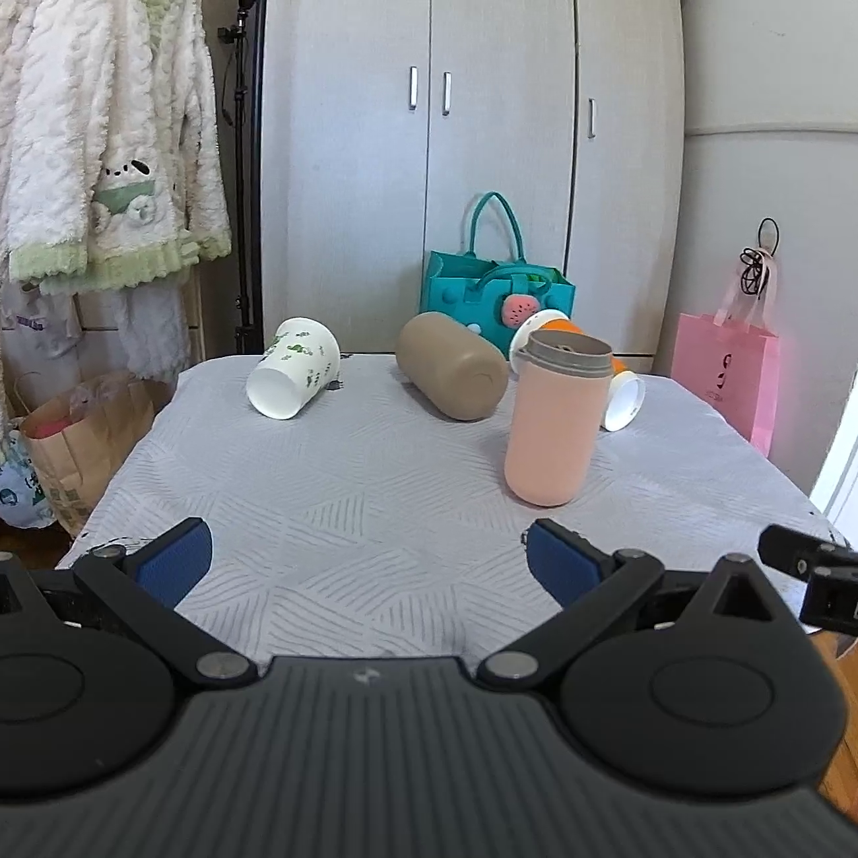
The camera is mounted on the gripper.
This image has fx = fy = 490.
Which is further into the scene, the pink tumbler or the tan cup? The tan cup.
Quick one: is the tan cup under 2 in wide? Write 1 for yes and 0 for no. 0
